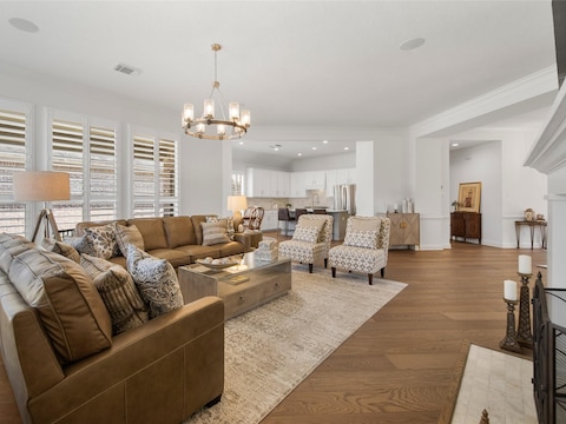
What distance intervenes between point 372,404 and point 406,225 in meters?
5.55

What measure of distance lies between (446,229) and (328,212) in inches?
116

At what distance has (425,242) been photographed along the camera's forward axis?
23.0 ft

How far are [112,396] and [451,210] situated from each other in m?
9.15

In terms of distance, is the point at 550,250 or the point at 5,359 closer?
the point at 5,359

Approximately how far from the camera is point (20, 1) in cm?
223

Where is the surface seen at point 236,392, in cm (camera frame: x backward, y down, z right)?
(-173, 106, -28)

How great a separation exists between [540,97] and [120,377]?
557 cm

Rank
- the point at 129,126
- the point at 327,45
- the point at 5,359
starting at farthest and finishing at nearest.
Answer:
the point at 129,126, the point at 327,45, the point at 5,359

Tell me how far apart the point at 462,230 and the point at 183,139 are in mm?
7129

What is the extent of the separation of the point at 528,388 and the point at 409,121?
18.3ft

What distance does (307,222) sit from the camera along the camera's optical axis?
4.82 m

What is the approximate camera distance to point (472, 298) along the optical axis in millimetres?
3646

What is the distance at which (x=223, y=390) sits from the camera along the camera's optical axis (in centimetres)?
170

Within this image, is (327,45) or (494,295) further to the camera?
(494,295)

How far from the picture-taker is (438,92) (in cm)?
485

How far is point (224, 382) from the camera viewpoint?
1784 mm

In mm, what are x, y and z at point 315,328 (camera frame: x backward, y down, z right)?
(-2665, 1018, 264)

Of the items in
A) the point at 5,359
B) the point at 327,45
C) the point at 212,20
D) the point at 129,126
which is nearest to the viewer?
the point at 5,359

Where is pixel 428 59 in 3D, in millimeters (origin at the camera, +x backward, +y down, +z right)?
(-3701, -1778, 1659)

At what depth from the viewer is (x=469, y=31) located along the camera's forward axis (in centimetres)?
313

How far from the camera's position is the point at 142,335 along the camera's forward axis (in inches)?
48.0
